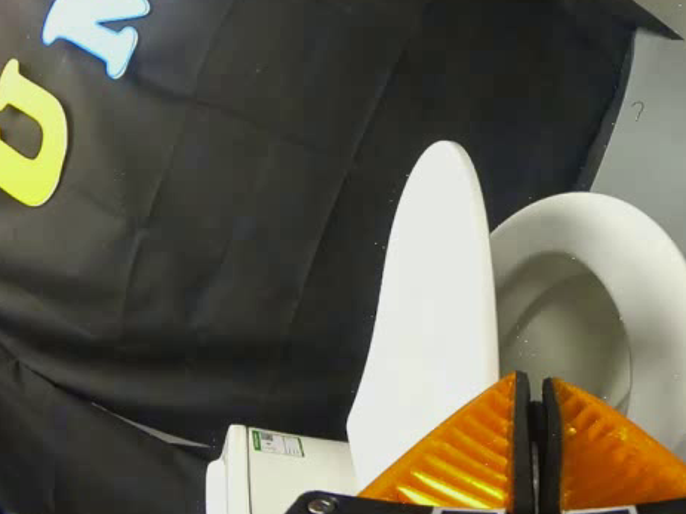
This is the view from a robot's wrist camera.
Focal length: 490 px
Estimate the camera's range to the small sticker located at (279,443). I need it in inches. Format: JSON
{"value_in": 23}
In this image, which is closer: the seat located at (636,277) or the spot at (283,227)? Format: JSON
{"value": "seat located at (636,277)"}
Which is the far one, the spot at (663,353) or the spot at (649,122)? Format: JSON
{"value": "spot at (649,122)"}
